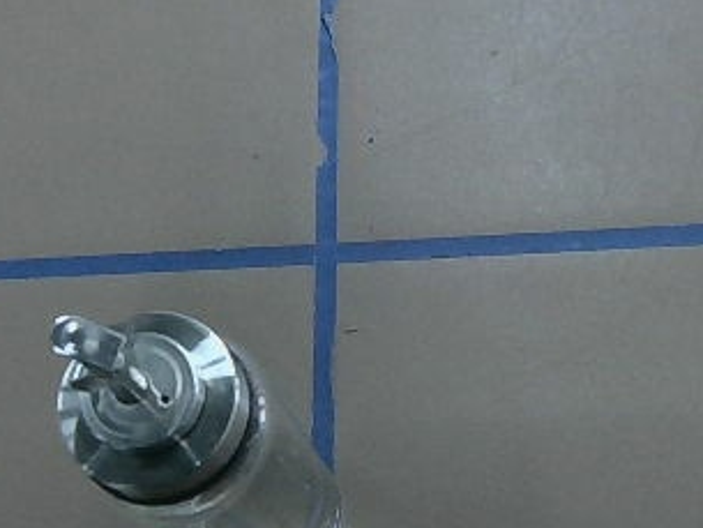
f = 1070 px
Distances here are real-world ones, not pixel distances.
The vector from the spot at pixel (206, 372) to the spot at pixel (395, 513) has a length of 17 cm.
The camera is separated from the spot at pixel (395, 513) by 44 cm.
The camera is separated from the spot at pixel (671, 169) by 48 cm.
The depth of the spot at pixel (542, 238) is 48 cm.
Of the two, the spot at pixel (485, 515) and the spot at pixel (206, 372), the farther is the spot at pixel (485, 515).
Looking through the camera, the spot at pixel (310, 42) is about 53 cm away.
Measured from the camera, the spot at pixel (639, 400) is 44 cm away.
